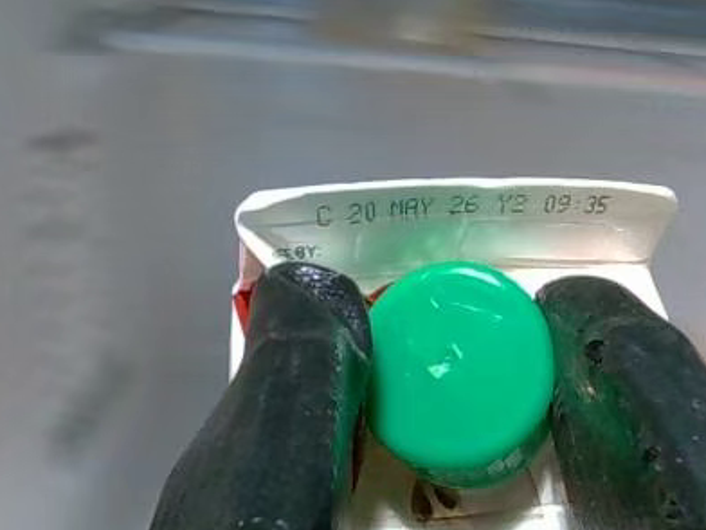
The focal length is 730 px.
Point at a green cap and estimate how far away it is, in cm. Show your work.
Pixel: (461, 343)
Endpoints: (460, 486), (464, 264)
Size in the image = sqrt((464 - 460)^2 + (486 - 264)^2) = 222 px
Real size ≈ 2.8 cm
Distance from the camera = focal length * real size / size in the image = 730 * 2.8 / 222 = 9.2 cm
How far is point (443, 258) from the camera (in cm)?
11.2
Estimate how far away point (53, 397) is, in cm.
24.8
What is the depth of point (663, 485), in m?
0.061
